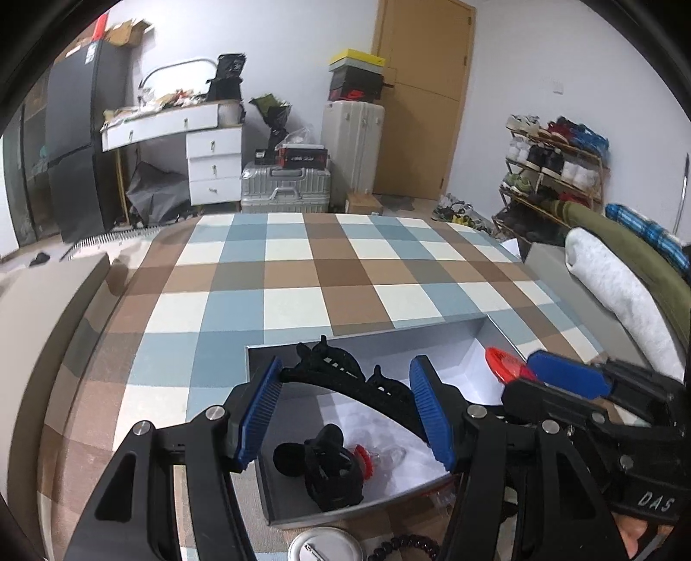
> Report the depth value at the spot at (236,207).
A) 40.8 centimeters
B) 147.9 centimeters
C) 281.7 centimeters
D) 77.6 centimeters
B) 147.9 centimeters
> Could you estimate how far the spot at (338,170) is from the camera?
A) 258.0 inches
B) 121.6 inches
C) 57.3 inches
C) 57.3 inches
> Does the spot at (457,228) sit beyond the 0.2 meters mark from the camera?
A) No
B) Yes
B) Yes
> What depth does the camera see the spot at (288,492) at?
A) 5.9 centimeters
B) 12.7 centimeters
B) 12.7 centimeters
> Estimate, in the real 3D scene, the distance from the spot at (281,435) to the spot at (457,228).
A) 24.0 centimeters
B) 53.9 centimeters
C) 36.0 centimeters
B) 53.9 centimeters
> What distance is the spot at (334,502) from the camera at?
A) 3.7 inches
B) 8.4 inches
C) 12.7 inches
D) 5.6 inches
A) 3.7 inches
